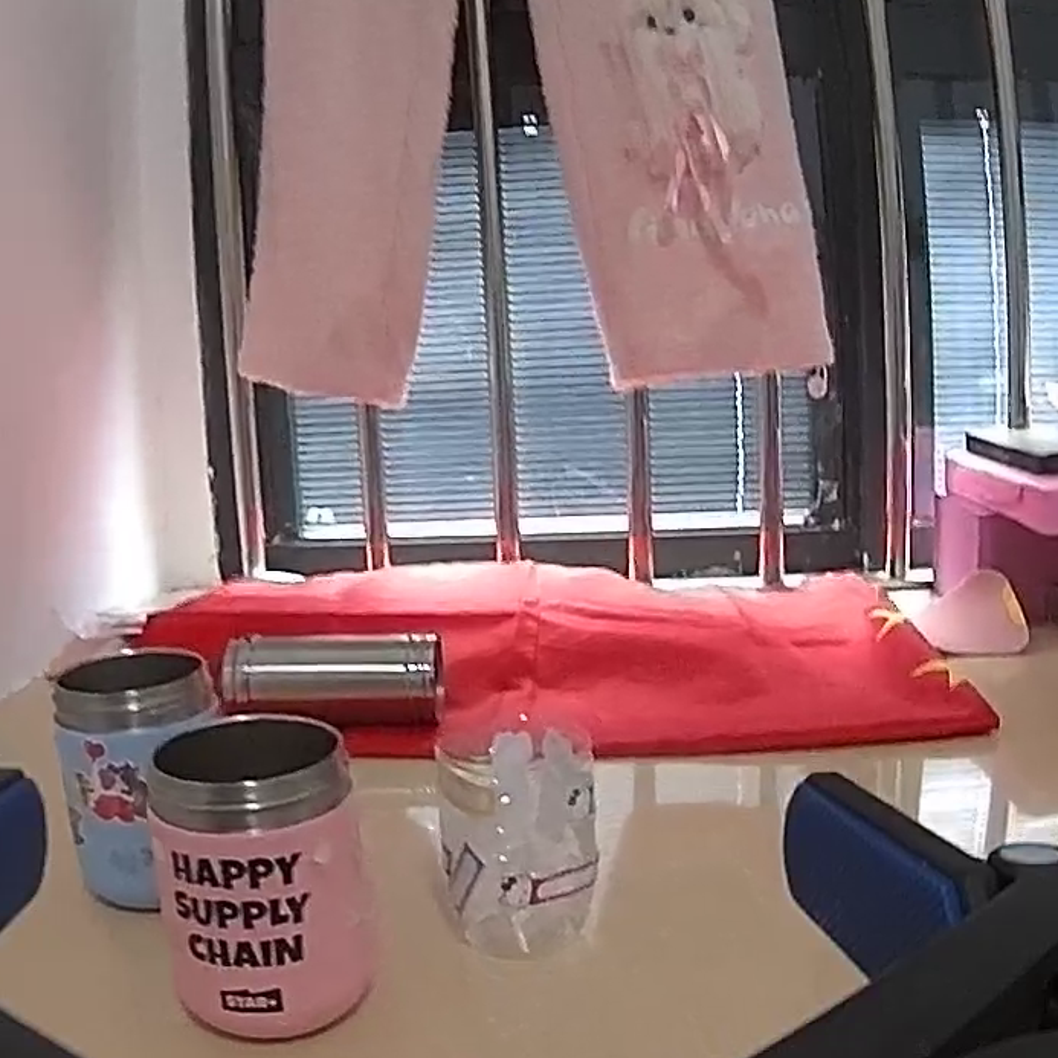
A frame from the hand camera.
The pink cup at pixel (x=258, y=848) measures 77 millimetres across.
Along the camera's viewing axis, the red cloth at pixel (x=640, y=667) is 823 millimetres out.
